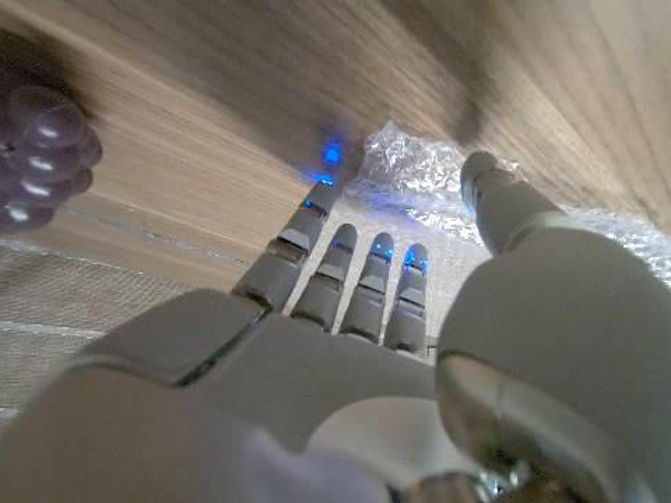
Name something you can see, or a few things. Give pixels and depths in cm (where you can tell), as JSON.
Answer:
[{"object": "crinkled bubble wrap", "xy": [420, 166], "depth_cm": 14.7}, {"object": "purple pouch", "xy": [7, 140]}]

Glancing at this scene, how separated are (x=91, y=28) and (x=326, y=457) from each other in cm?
14.8

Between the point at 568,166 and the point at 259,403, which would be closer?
the point at 259,403

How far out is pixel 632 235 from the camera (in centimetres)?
16.4

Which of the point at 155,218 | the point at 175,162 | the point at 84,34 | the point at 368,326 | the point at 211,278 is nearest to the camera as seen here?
the point at 368,326

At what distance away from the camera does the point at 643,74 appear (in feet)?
0.292

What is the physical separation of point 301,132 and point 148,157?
0.096 meters

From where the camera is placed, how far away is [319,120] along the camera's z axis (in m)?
0.137

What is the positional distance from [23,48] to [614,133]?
22.8 centimetres

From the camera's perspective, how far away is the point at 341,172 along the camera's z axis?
0.165 meters

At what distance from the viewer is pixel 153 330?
0.067 m

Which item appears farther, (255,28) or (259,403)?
(255,28)

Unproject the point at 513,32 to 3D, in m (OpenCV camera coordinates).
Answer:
(0.054, -0.061, 0.089)

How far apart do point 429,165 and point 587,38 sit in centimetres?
7.1

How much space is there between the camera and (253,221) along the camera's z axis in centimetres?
24.0

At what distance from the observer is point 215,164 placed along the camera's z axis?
0.598 ft

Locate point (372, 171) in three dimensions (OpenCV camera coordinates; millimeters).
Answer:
(20, -37, 157)

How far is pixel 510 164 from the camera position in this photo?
5.30 inches
